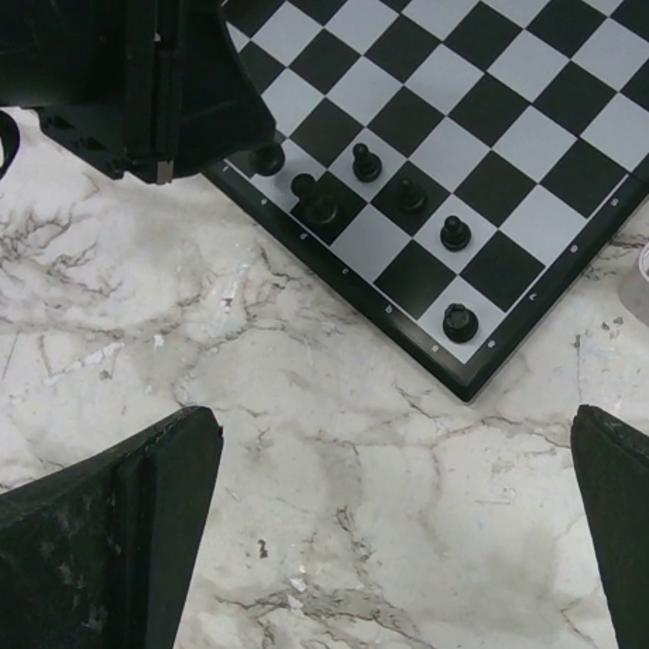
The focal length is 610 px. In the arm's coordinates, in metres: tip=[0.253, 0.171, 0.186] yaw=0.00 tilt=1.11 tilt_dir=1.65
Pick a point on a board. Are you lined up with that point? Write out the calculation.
Board: pixel (532, 105)
Where the gripper would land, going straight down: (457, 455)
Offset right in the image ~ 0.046 m
Offset up in the image ~ 0.180 m
Image right, in the arm's axes = (cos(yaw), sin(yaw)) = (cos(0.00), sin(0.00)) = (1.000, 0.000)
Image up, in the arm's axes = (-sin(yaw), cos(yaw)) = (0.000, 1.000)
Move = offset right * image right + offset up * image up = 0.046 * (1.000, 0.000) + 0.180 * (0.000, 1.000) = (0.046, 0.180) m
Goal = tip + move = (0.253, 0.171) + (0.046, 0.180) = (0.299, 0.351) m
Length of the move = sqrt(0.046**2 + 0.180**2) = 0.186 m
Lined up (within 0.02 m)? 0.186 >= 0.02, so no
